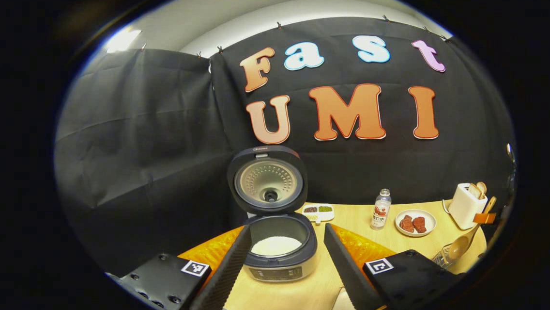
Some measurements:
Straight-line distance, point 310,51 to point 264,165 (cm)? My estimate is 80 cm.
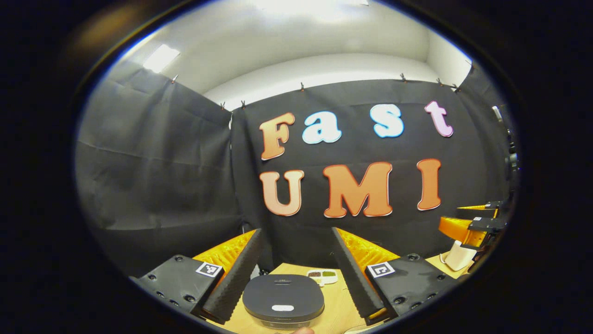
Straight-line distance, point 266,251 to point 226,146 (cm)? My estimate is 100 cm.
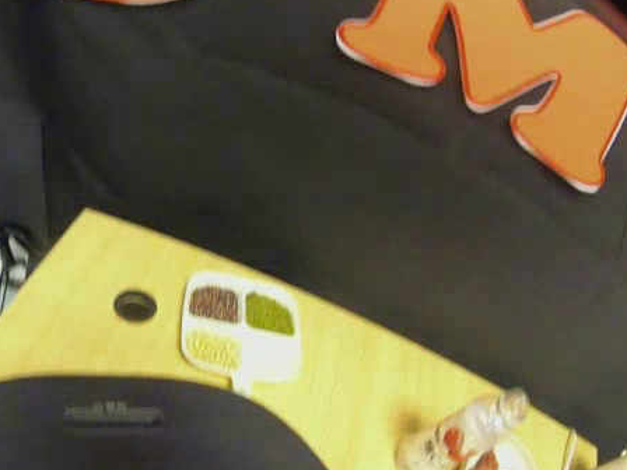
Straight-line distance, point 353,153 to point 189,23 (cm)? My estimate is 26 cm.
